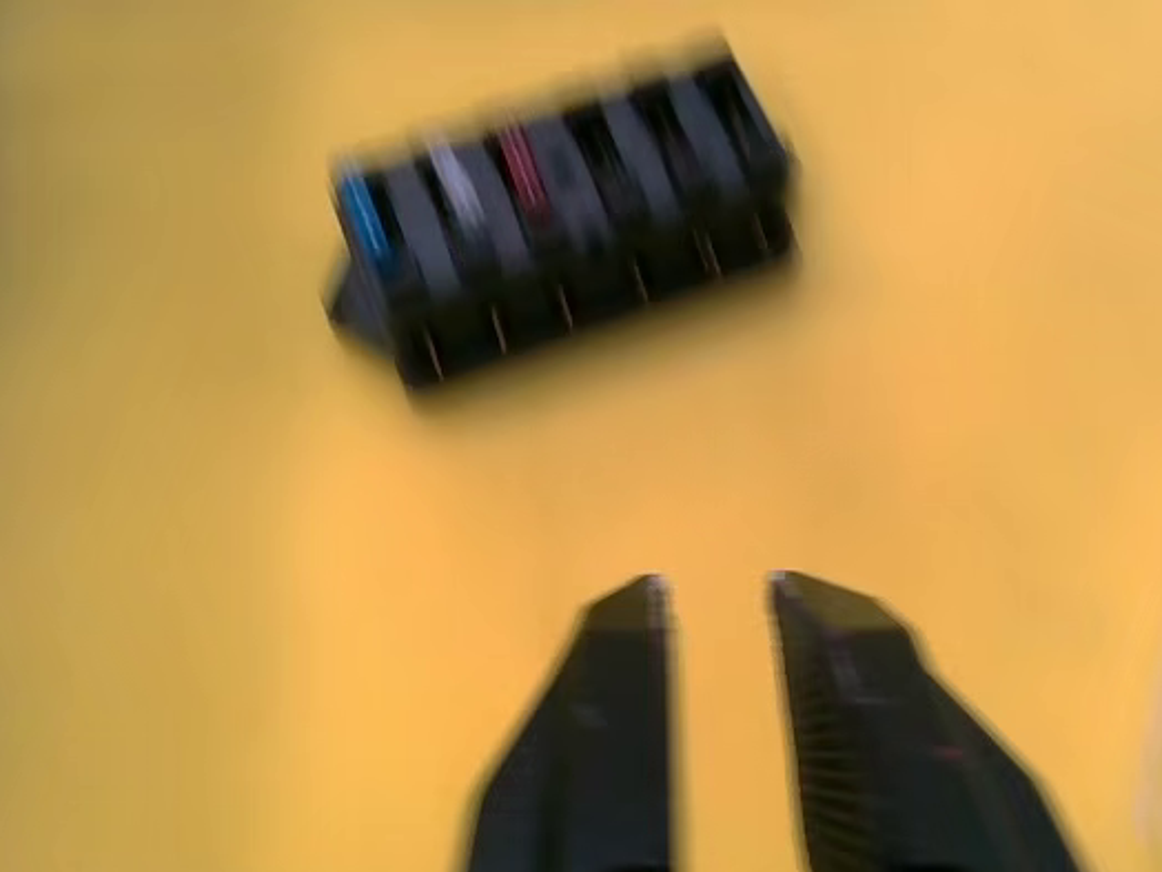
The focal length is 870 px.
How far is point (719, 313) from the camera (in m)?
0.194
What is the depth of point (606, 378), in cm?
18.9
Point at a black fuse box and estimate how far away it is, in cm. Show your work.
Location: (551, 222)
Edge pixels: (335, 291), (786, 152)
Size in the image = √((786 − 335)² + (291 − 152)²) = 472 px
True size ≈ 9.9 cm
Distance from the camera = focal length × true size ÷ size in the image = 870 × 9.9 ÷ 472 = 18.2 cm
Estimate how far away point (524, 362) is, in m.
0.189
